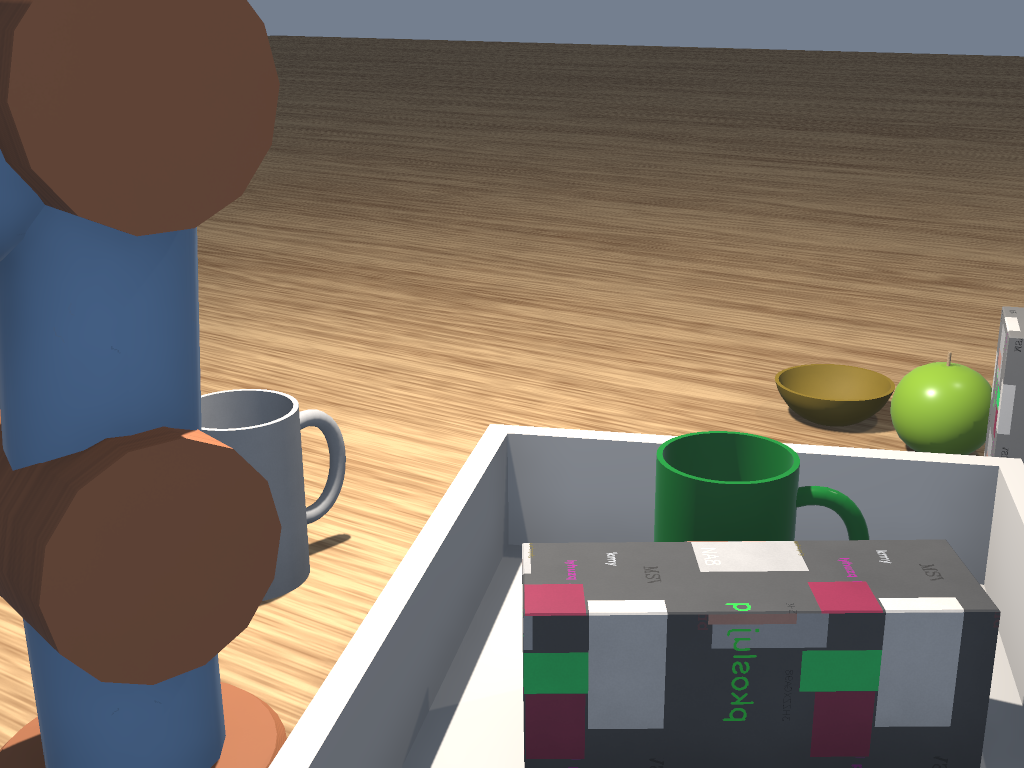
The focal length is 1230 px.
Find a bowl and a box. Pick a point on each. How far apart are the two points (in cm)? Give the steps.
Bowl: at (834, 387), depth ≈ 98.6 cm
Box: at (754, 655), depth ≈ 51.5 cm
Gap in the image plane ≈ 19.2 cm
Depth gap = 98.6 - 51.5 = 47.1 cm
Straight-line distance = √(gap in the image plane² + depth gap²) = √(19.2² + 47.1²) = 50.9 cm
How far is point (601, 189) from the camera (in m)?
1.947
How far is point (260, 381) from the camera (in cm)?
105.6
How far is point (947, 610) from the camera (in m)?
0.509
